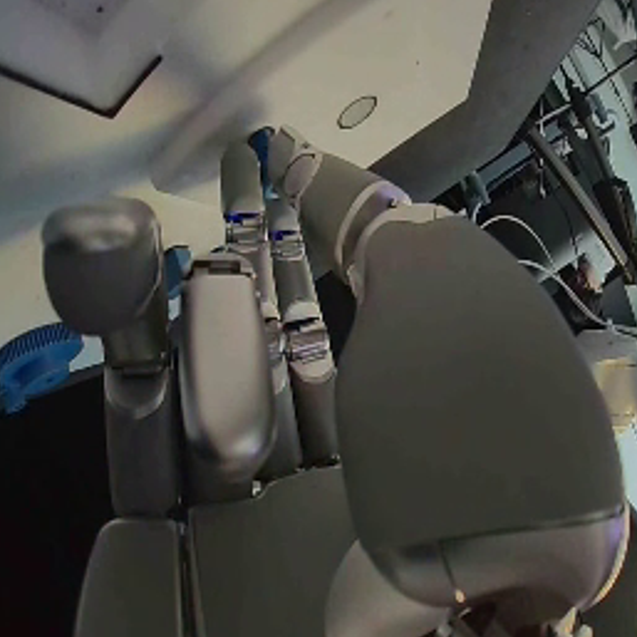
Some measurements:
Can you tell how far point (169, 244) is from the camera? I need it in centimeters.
17.1 cm
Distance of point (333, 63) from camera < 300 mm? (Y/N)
Y
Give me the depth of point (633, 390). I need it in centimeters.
32.2 cm
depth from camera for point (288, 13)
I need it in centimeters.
8.3 cm
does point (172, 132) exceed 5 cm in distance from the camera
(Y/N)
Y
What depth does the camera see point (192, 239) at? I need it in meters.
0.182 m
